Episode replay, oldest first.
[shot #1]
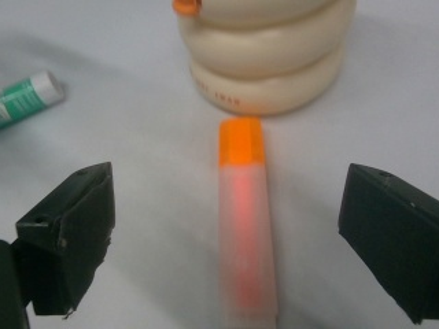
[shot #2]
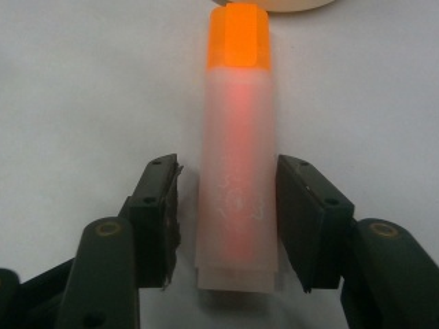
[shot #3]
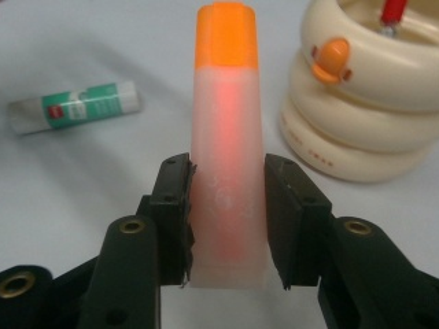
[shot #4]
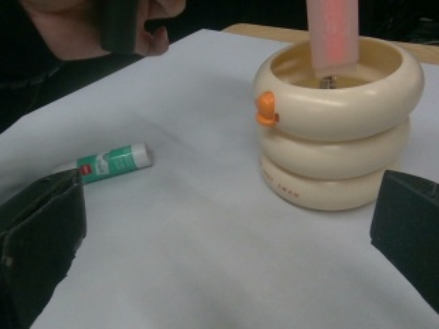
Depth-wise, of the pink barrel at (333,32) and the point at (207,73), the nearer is the pink barrel at (333,32).
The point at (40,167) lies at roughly 336 mm from the camera.
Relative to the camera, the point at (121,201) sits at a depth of 271 mm.
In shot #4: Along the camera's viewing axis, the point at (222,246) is 220 mm out.
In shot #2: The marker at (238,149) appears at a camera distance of 102 mm.
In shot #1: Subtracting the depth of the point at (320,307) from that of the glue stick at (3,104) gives 79 mm.
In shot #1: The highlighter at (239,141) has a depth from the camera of 171 mm.
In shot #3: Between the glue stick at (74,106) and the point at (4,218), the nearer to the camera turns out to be the point at (4,218).
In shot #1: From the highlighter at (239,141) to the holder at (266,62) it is 45 mm.
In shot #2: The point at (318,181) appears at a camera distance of 78 mm.
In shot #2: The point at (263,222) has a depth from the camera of 95 mm.
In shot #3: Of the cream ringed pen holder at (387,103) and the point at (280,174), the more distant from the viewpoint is the cream ringed pen holder at (387,103).
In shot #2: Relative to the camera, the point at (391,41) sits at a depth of 146 mm.
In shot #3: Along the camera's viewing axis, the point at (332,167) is 196 mm out.
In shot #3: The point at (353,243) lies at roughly 66 mm from the camera.
